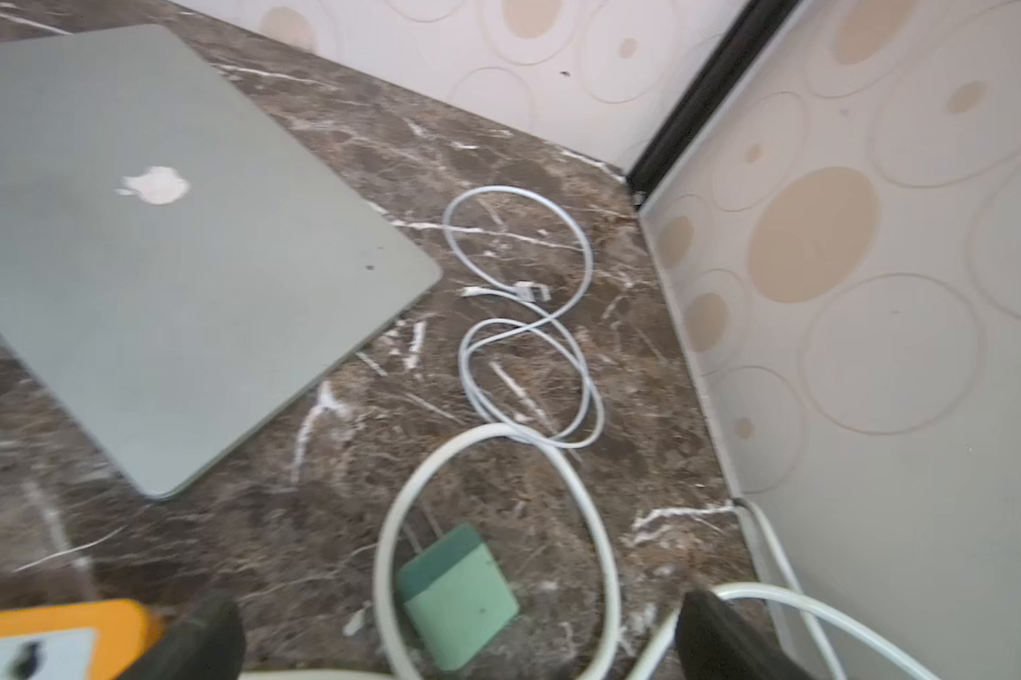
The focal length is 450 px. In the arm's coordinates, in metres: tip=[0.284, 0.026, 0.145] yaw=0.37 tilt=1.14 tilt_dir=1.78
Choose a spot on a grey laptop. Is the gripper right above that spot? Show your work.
Grey laptop: pixel (182, 289)
Going straight down, the gripper lands at: (359, 673)
Offset right in the picture ≈ -0.121 m
Offset up in the picture ≈ 0.158 m
Picture right, in the arm's axes = (cos(yaw), sin(yaw)) = (cos(0.37), sin(0.37)) = (0.932, 0.362)
Picture up, in the arm's axes = (-sin(yaw), cos(yaw)) = (-0.362, 0.932)
Move = offset right · picture right + offset up · picture up = -0.121 · (0.932, 0.362) + 0.158 · (-0.362, 0.932) = (-0.170, 0.103) m
Target = tip + move = (0.284, 0.026) + (-0.170, 0.103) = (0.114, 0.129) m
Distance to move = √((-0.170)² + 0.103²) = 0.199 m
Lined up (within 0.02 m)? 0.199 ≥ 0.02, so no
